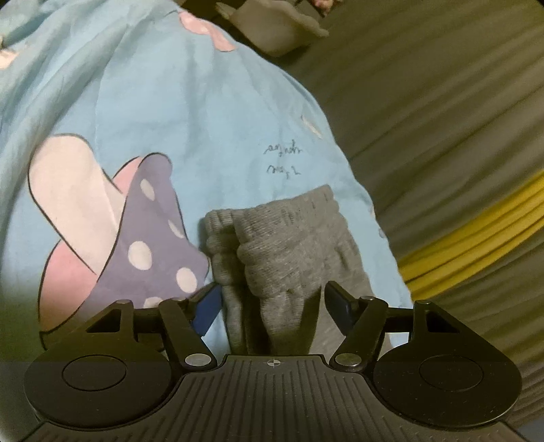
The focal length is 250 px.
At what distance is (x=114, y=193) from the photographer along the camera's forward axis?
115 millimetres

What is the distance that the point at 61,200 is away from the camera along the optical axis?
91 mm

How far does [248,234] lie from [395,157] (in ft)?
3.83

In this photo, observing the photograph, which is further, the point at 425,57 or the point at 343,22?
the point at 343,22

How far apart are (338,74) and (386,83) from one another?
10.33 inches

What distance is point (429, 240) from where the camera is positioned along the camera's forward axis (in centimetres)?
103.5

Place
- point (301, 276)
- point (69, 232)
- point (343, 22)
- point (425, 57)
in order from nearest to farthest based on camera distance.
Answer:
point (69, 232) → point (301, 276) → point (425, 57) → point (343, 22)

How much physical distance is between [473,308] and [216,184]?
140.8 centimetres

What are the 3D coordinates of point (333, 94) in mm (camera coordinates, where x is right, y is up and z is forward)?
(316, 687, 1169)

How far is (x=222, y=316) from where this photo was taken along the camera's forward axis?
0.14 metres

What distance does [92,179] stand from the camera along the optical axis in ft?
0.36

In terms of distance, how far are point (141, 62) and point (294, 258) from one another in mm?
200

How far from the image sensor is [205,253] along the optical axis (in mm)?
150

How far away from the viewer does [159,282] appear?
115mm

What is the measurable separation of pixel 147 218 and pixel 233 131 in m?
0.14

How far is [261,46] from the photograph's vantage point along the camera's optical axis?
0.97 meters

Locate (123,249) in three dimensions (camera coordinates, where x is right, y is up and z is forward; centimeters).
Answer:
(-7.2, -1.1, 10.7)

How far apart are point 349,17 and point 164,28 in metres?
1.38

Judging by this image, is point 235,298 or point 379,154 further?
point 379,154

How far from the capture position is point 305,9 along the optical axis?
3.225 feet

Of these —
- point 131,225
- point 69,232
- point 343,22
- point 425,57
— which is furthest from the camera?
point 343,22

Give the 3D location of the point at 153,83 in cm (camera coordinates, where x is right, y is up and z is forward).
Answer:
(-9.5, 11.4, 16.4)

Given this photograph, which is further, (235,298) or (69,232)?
(235,298)
